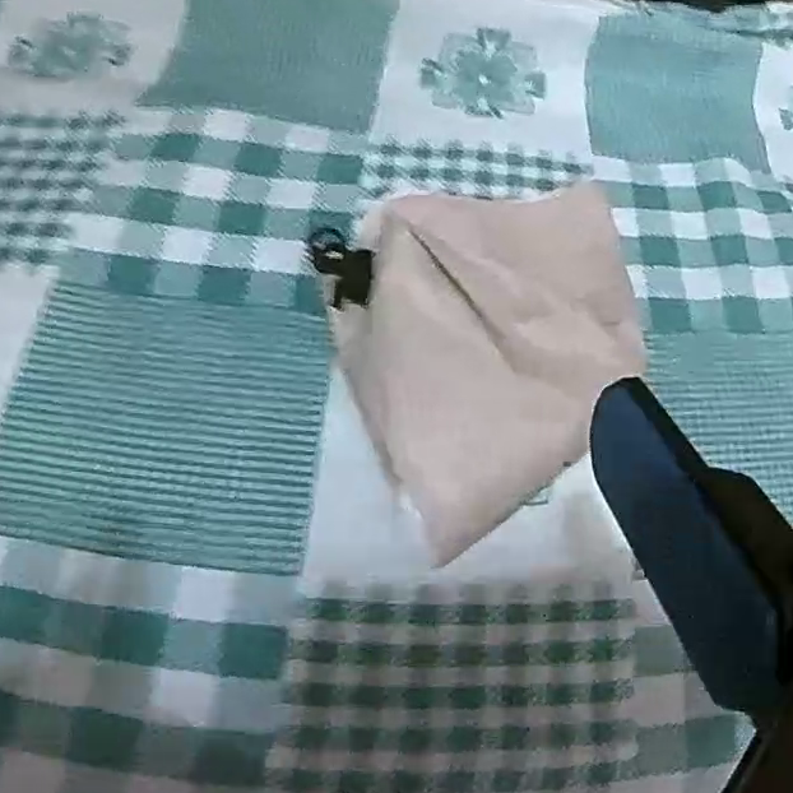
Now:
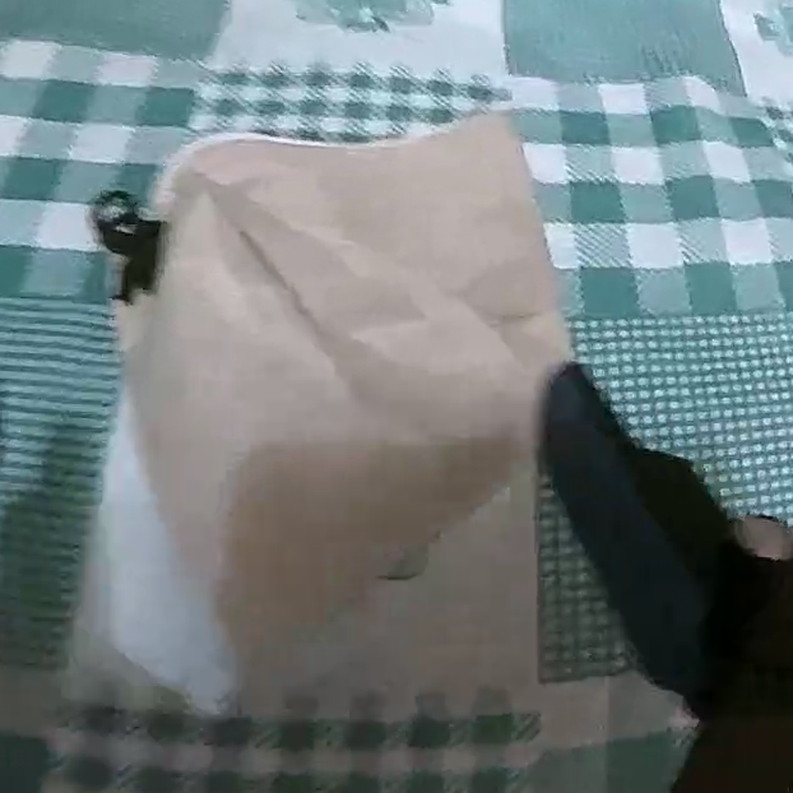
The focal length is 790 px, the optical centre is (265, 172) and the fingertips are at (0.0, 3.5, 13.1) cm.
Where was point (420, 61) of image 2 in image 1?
[527, 142]
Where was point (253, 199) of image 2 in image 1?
[437, 235]
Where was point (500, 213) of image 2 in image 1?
[599, 254]
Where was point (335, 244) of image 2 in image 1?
[496, 269]
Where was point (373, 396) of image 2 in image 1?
[529, 371]
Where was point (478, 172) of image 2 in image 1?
[582, 225]
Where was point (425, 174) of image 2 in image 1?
[546, 224]
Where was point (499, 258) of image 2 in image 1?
[600, 284]
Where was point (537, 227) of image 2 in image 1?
[621, 266]
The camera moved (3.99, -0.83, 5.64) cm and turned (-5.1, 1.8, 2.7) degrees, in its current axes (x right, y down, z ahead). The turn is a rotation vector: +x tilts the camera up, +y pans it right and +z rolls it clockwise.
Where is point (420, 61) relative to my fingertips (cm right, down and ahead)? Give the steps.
In image 1: (527, 142)
Lens distortion: too large to triangulate
Estimated depth ≈ 20.5 cm
Right of the camera = (x − centre x) × depth ÷ focal length = (420 − 265) × 20.5 ÷ 790 = 4.0 cm
Down from the camera = (y − centre y) × depth ÷ focal length = (61 − 172) × 20.5 ÷ 790 = -2.9 cm
From the fingertips = (right, down, depth) − fingertips = (4.0, -2.9, 20.5) − (0.0, 3.5, 13.1) = (4.0, -6.4, 7.4) cm
Between the fingers? no
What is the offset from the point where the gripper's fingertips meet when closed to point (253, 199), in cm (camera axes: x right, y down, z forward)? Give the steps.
In image 1: (437, 235)
Lens distortion: small
With the camera's turn undone = (437, 235) rotated by (5.1, -1.8, -2.7) degrees = (412, 157)
Disparity in x = 412 − 253 = 159 px
Pixels from centre = 412 − 265 = 147 px
Depth = (focal length × move right − pixels from centre × move ahead) ÷ disparity = (790 × 3.99 − 147 × 5.64) ÷ 159 = (3152.1 − 829.08) ÷ 159 = 2323.02 ÷ 159 = 14.6 cm
Right of the camera = (x − centre x) × depth ÷ focal length = (253 − 265) × 14.6 ÷ 790 = -0.2 cm
Down from the camera = (y − centre y) × depth ÷ focal length = (199 − 172) × 14.6 ÷ 790 = 0.5 cm
From the fingertips = (right, down, depth) − fingertips = (-0.2, 0.5, 14.6) − (0.0, 3.5, 13.1) = (-0.2, -3.0, 1.5) cm
Between the fingers? no
